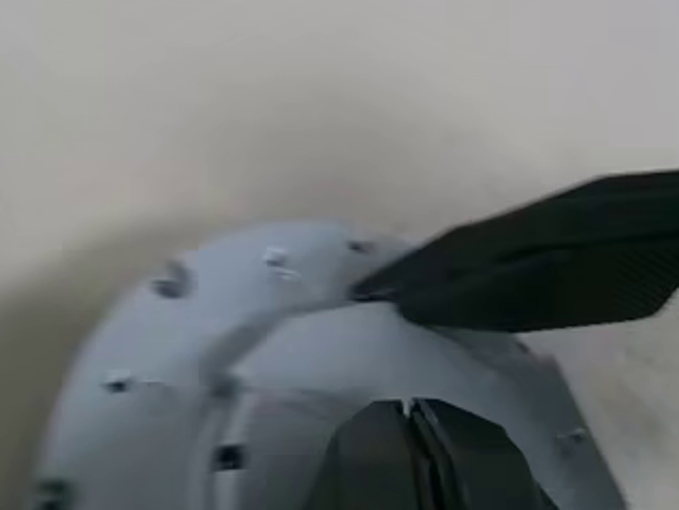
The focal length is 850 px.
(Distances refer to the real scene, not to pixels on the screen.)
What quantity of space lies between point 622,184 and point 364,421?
5.7cm

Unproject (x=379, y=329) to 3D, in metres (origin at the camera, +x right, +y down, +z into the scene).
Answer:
(0.006, 0.011, 0.122)

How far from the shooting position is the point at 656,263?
126mm

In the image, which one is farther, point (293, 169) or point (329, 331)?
point (293, 169)

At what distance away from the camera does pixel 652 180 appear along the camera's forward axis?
0.124m

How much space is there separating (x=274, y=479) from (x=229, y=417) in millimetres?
11

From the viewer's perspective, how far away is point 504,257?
119mm

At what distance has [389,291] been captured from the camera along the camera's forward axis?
12.5 centimetres

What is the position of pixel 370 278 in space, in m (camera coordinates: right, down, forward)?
(0.005, 0.004, 0.127)

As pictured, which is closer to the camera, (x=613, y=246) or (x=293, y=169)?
(x=613, y=246)

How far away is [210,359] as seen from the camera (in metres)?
0.112

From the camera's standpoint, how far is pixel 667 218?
0.399 ft

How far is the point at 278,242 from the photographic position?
12.5 centimetres

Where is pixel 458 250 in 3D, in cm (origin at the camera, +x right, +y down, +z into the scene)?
(1.7, 0.0, 12.2)

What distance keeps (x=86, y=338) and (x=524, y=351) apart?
68 millimetres

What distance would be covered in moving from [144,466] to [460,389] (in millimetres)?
48

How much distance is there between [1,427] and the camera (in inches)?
4.46

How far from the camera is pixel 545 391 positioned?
12.9cm

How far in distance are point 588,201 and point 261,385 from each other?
0.173 feet

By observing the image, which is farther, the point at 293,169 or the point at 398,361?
the point at 293,169

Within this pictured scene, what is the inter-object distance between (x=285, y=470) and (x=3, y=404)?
0.143 ft
